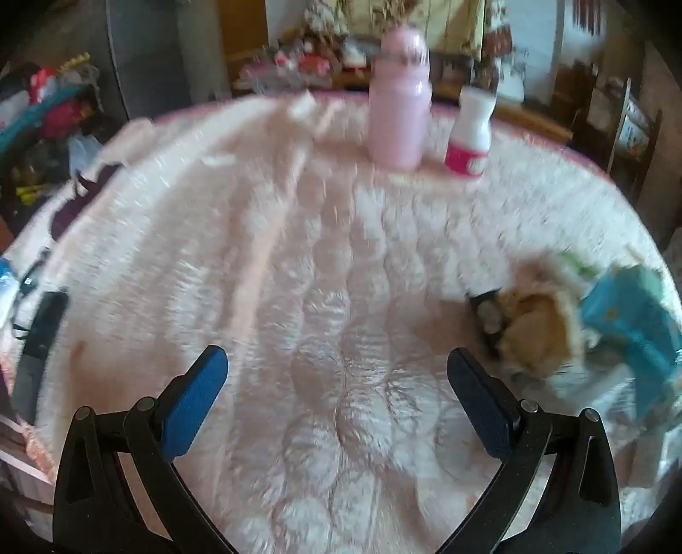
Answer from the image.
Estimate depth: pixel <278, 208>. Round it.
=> It's roughly 9in from the lens.
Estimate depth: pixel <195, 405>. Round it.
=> It's roughly 3in from the lens.
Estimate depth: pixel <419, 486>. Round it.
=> It's roughly 4in from the lens.
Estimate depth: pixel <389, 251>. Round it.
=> It's roughly 8in from the lens.
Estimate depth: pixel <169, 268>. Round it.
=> It's roughly 7in from the lens.
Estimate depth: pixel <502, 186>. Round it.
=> It's roughly 10in from the lens.
